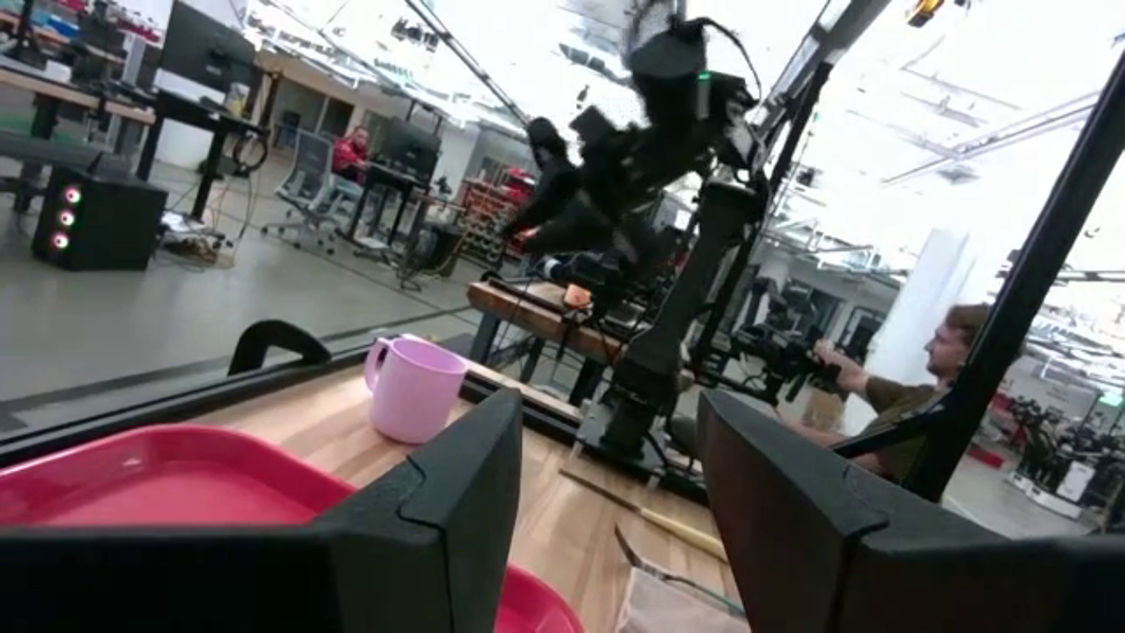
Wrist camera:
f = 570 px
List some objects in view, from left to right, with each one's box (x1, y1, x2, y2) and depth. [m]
red tray: [0, 424, 582, 633]; 0.407 m
wooden workbench: [0, 69, 155, 125]; 2.727 m
black computer tower: [32, 167, 167, 271]; 2.874 m
black standing desk: [137, 91, 264, 222]; 3.478 m
black monitor: [160, 0, 260, 93]; 3.582 m
wooden workbench: [192, 366, 737, 633]; 0.542 m
gray office chair: [260, 130, 362, 255]; 5.221 m
black standing desk: [339, 164, 427, 248]; 5.269 m
pink mug: [366, 338, 468, 445]; 0.583 m
black monitor: [378, 118, 441, 181]; 5.273 m
wooden workbench: [468, 281, 622, 364]; 1.813 m

